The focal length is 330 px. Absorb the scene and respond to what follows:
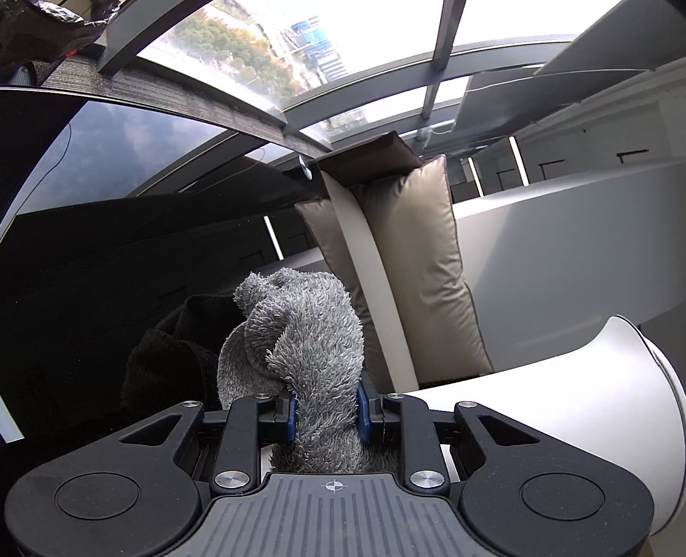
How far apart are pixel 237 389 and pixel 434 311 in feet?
3.963

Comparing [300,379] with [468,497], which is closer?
[468,497]

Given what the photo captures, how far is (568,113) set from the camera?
3.733 metres

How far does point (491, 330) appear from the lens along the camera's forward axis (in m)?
1.999

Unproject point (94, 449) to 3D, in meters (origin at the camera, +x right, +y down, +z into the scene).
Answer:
(-0.061, 0.040, 0.056)

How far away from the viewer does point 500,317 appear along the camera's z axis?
196.7 cm

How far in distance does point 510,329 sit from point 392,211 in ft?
4.356

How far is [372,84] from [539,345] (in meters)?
2.072

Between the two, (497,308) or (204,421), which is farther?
(497,308)

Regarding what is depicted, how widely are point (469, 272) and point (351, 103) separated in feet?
4.251

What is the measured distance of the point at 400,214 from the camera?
1216mm

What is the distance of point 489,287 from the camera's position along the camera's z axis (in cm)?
191.3

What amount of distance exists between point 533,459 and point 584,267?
2.356m

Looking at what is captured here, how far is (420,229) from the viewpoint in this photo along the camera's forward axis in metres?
1.198

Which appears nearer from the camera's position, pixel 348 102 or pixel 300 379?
pixel 300 379

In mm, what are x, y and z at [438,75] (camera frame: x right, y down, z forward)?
(623, -1333, 1811)

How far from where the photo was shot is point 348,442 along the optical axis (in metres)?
0.104

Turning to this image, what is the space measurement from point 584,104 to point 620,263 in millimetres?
3111

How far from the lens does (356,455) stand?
10.3 cm

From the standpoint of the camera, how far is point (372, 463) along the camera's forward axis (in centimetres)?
10.3

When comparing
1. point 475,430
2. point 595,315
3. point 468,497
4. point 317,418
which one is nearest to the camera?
point 468,497

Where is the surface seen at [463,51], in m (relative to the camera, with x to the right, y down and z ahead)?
(0.793, -1.519, 1.713)

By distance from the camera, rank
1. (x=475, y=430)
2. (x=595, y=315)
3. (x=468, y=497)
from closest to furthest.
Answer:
1. (x=468, y=497)
2. (x=475, y=430)
3. (x=595, y=315)
